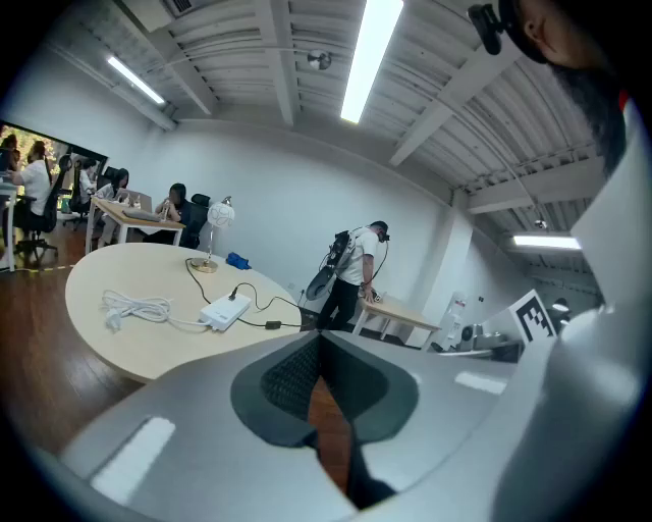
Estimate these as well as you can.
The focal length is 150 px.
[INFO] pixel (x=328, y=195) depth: 2.0 metres.
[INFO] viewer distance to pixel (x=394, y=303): 1.7 metres.
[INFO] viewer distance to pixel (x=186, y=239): 1.6 metres.
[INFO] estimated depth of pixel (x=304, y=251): 2.1 metres.
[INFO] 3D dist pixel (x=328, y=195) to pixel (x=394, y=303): 1.7 metres.
